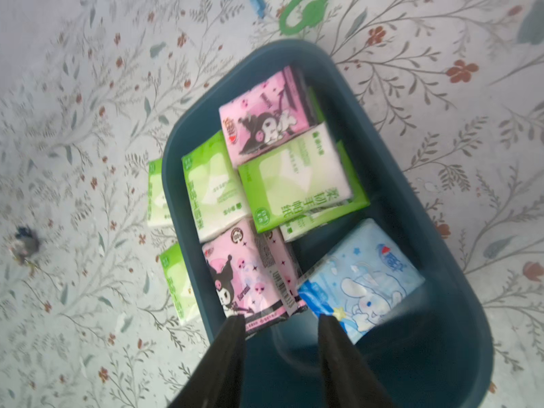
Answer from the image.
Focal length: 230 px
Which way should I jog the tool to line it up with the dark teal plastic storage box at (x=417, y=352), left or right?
Going by the photo, right.

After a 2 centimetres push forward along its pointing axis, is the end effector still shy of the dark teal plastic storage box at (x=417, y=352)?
Yes

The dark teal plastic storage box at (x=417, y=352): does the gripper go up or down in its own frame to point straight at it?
Move down.

